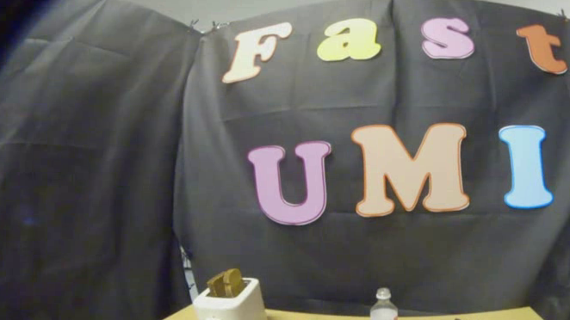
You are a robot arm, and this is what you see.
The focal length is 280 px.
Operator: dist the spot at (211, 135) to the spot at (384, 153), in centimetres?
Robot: 70.3
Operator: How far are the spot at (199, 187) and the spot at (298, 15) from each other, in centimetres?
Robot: 98.7
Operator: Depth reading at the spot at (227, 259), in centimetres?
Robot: 101.3
